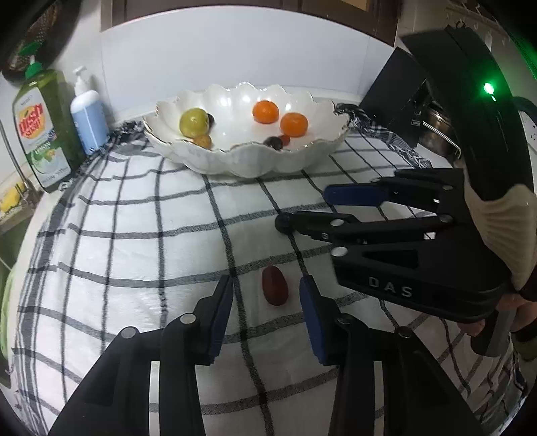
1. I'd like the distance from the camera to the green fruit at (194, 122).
~26.5 cm
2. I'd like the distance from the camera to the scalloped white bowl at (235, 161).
~18.1 cm
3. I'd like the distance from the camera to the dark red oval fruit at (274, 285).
~14.7 cm
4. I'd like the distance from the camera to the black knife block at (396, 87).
~30.4 cm
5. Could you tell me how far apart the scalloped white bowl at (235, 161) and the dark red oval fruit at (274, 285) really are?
~11.4 cm
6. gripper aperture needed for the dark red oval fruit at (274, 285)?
~1.8 cm
